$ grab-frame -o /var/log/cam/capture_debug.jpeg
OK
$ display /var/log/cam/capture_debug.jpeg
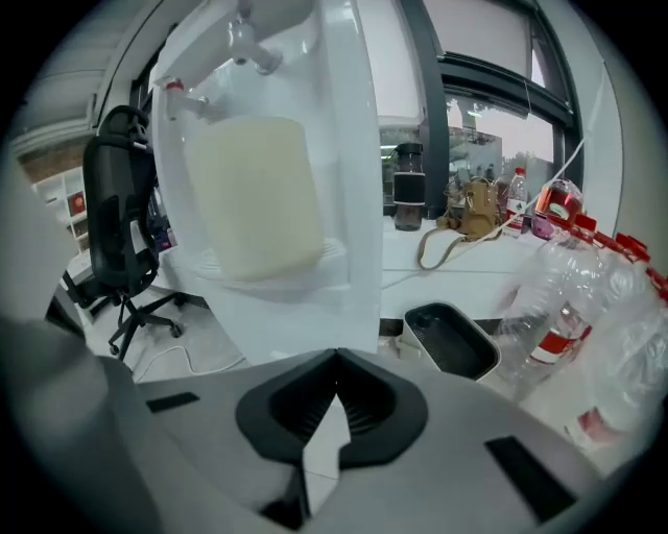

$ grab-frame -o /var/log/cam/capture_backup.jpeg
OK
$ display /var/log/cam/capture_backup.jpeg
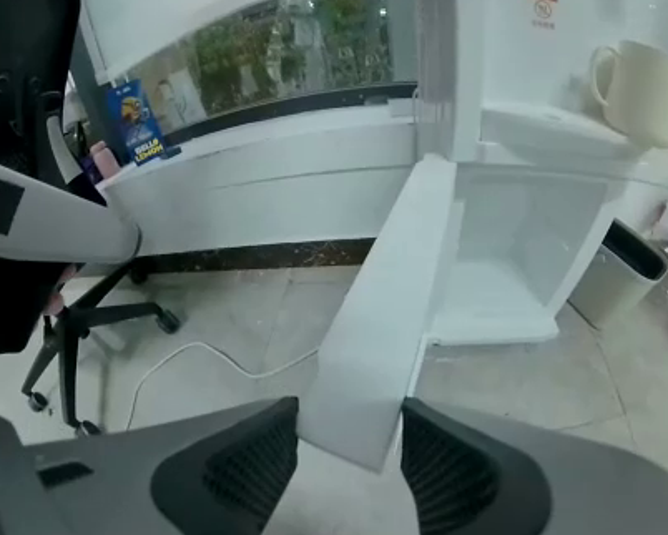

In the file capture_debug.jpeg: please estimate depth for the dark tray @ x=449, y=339 0.381m
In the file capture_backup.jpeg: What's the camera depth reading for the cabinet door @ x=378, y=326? 0.118m
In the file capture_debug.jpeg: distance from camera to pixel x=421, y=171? 0.368m
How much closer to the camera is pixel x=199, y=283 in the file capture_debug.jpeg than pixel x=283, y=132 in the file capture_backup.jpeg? 0.341m
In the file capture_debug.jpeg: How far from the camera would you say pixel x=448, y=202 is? 0.486m
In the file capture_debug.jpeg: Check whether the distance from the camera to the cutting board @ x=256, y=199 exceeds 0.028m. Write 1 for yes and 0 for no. 1
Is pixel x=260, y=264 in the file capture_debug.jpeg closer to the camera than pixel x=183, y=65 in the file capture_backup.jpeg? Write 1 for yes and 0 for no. 1
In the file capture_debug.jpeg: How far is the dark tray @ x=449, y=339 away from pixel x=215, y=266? 0.550m
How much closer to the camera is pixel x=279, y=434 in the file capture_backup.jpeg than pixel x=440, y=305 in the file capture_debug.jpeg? 0.329m
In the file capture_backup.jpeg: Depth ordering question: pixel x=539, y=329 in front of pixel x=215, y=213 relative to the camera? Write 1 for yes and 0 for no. 1
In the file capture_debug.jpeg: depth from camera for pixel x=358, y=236 0.121m
